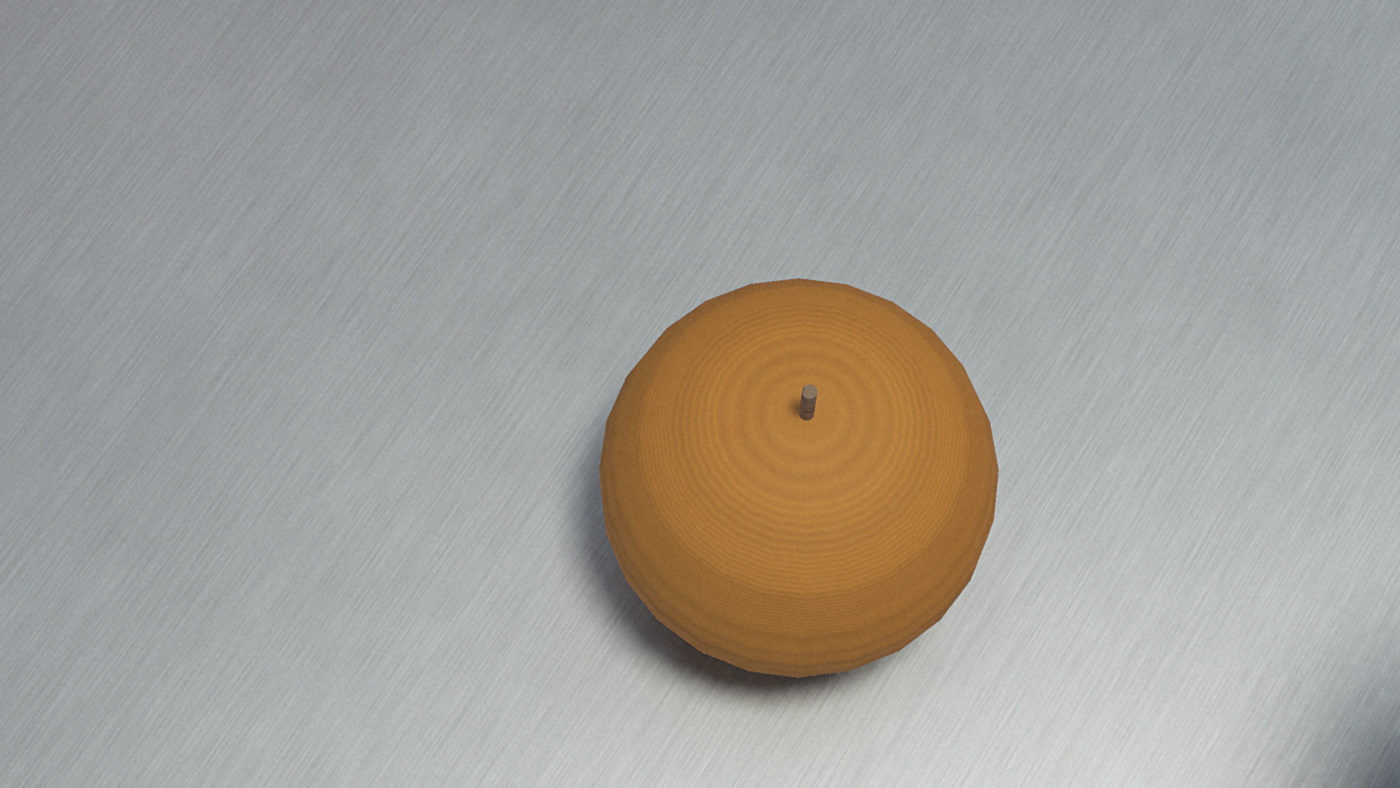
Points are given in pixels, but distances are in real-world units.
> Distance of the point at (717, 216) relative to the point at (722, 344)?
3.1 inches
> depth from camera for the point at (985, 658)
20.2 inches
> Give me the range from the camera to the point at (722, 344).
18.6 inches
